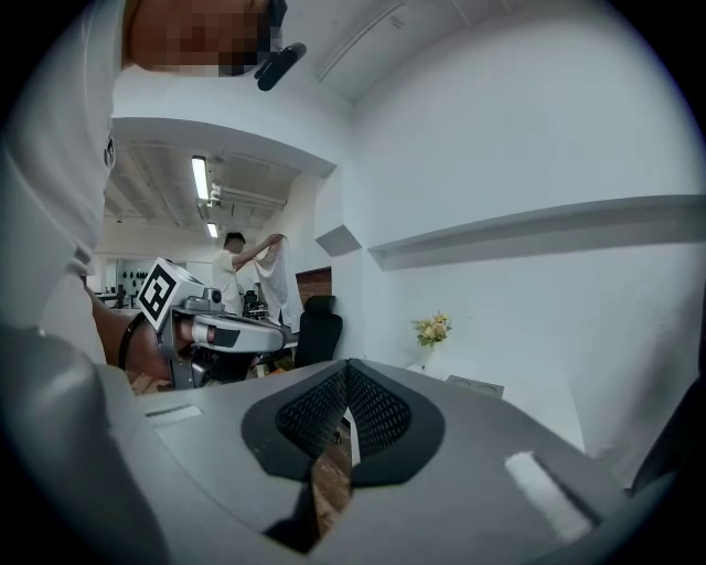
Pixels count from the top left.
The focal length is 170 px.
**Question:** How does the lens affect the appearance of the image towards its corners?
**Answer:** The wide-angle lens curves the scene and leaves the corners dark.

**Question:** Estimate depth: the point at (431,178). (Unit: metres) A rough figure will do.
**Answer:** ~0.75 metres

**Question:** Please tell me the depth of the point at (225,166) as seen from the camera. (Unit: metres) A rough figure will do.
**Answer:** ~1.95 metres

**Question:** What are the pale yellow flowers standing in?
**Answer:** The flowers are standing in a white vase.

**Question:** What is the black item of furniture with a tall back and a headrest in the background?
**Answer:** It is an office chair.

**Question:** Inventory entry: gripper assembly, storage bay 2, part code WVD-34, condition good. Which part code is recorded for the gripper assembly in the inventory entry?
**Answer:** The recorded part code is WVD-34.

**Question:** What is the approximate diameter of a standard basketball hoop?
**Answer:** About 46 centimetres (18 inches).

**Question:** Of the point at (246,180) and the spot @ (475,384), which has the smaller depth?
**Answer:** the spot @ (475,384)

